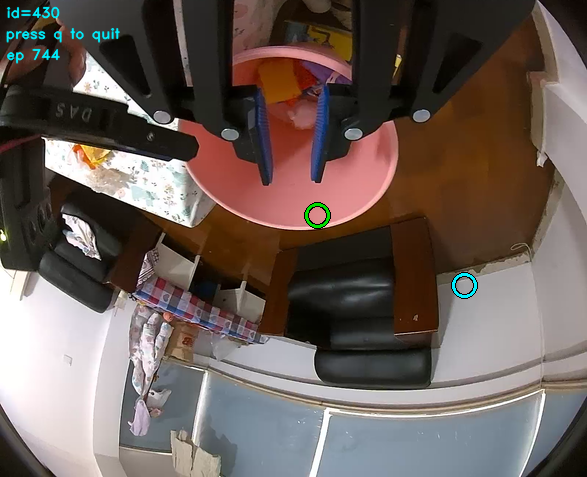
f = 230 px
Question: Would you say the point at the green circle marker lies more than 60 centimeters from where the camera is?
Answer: Nope

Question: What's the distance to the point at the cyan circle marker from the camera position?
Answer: 120.6 centimeters

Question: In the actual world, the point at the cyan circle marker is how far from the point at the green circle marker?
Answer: 152.8 centimeters

